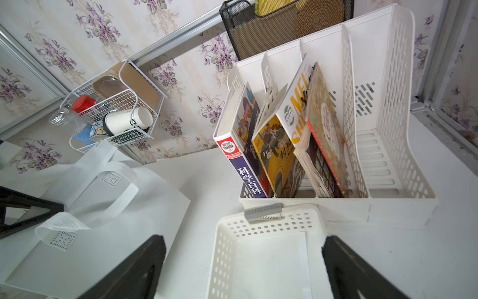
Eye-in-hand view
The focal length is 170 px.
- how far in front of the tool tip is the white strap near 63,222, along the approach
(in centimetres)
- Approx. 11.5 centimetres.
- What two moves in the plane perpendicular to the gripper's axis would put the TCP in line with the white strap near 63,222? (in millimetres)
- You'd move 271 millimetres left and 119 millimetres down.
